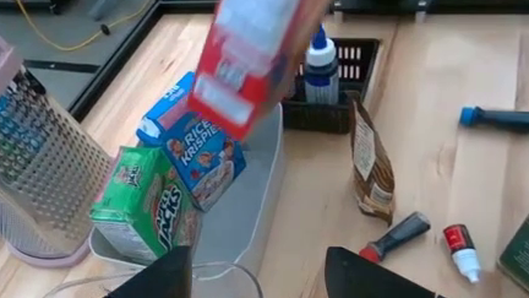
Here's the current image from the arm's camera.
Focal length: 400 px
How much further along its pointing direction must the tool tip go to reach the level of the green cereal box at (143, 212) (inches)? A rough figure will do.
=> 7
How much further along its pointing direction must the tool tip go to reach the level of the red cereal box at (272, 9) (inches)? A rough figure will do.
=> 5
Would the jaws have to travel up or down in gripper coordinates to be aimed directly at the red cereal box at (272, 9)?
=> up
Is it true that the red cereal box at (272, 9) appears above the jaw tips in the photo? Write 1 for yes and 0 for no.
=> 1
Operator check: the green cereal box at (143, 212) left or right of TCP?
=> left
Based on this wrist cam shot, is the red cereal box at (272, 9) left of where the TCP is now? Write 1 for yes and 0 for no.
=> 0
